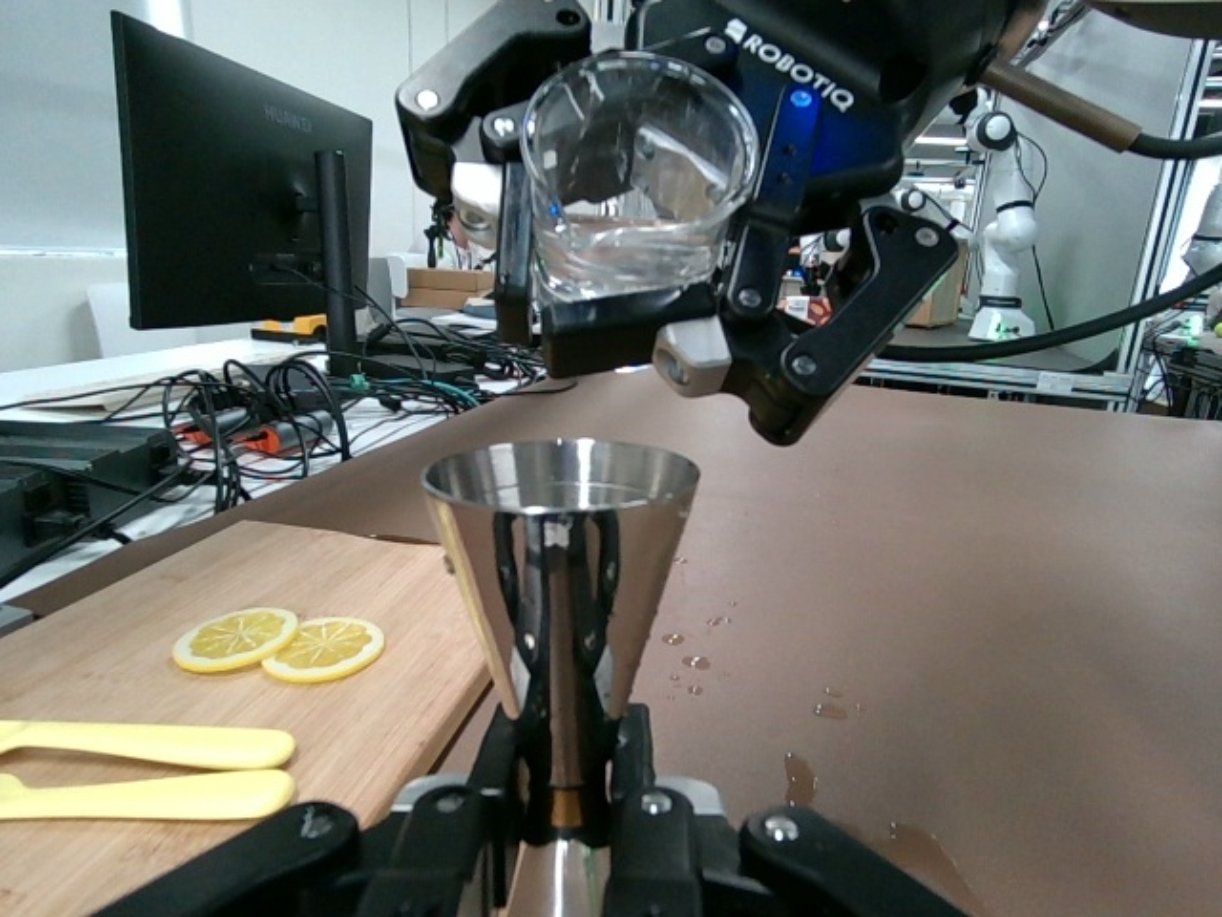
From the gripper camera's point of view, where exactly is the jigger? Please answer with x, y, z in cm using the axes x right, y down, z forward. (-0.8, 0.9, 10.4)
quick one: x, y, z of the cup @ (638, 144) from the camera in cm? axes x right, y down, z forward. (0.5, -7.9, 18.2)
